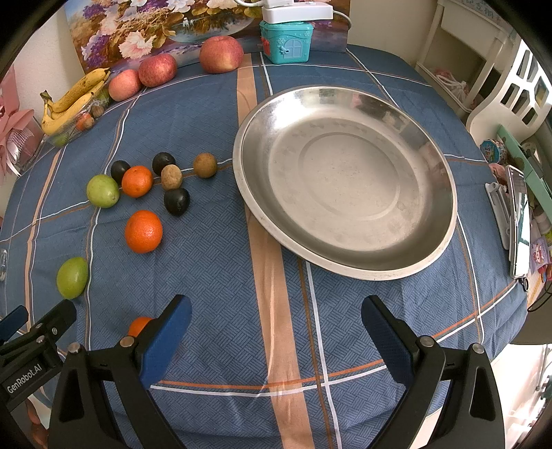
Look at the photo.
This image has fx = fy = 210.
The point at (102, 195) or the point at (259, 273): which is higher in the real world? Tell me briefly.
The point at (102, 195) is higher.
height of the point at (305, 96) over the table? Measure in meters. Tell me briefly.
Its height is 0.024 m.
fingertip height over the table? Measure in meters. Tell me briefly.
I'd estimate 0.032 m.
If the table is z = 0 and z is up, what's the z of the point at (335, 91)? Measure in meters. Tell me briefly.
Its height is 0.027 m.
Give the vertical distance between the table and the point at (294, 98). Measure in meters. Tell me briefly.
It's 0.024 m up.
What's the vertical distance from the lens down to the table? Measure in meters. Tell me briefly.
The camera is at 0.167 m.
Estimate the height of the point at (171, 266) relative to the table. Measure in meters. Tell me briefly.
It's 0.000 m up.
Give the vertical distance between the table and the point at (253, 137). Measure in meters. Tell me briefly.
Its height is 0.020 m.
